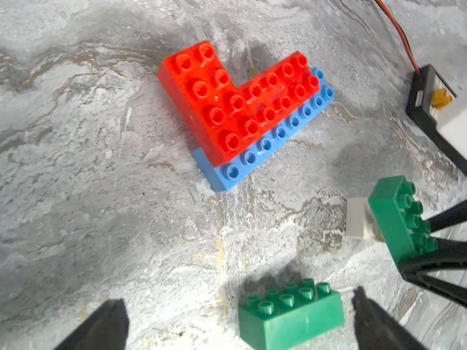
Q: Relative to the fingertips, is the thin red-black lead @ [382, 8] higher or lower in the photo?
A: higher
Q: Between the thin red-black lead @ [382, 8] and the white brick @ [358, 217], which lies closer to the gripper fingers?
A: white brick
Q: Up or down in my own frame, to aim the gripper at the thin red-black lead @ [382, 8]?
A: up
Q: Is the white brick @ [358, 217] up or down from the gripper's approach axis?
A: down
